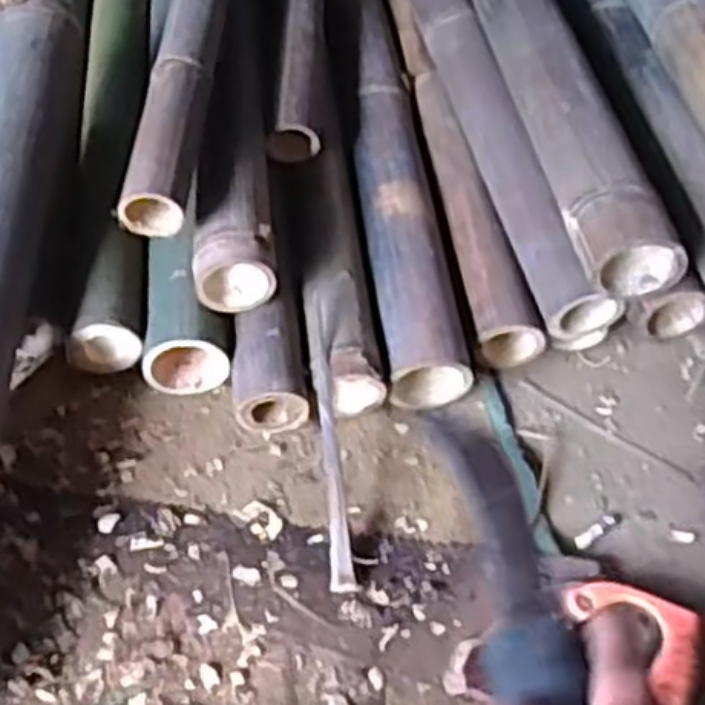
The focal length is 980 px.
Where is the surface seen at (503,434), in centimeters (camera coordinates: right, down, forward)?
(11.7, 6.3, 80.9)

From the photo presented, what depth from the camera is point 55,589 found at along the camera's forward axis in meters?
0.682

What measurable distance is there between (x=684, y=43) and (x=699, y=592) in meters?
0.437

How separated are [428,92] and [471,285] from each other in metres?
0.241

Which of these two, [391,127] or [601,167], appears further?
[391,127]

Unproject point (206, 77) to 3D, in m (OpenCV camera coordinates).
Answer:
(-0.120, -0.227, 0.788)

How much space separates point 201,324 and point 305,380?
0.091 metres

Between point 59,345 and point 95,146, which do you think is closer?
point 59,345

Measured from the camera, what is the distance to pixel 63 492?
0.719 m

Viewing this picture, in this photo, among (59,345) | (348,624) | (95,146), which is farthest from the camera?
(95,146)

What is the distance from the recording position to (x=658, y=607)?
717 millimetres

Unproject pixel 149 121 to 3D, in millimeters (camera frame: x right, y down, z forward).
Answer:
(-159, -181, 750)

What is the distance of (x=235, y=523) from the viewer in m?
0.732

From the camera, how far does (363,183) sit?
87.9 centimetres

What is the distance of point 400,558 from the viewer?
2.402 feet

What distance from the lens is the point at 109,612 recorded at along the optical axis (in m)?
0.680

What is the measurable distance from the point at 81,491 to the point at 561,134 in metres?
0.462

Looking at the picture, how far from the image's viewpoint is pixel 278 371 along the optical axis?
745 mm

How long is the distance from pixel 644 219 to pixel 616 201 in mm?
25

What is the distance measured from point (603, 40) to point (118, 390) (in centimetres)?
56.6

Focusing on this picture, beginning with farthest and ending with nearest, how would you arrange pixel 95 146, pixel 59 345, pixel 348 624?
pixel 95 146 > pixel 59 345 > pixel 348 624

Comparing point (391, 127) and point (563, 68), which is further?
point (391, 127)

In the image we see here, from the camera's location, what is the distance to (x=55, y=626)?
2.195 ft
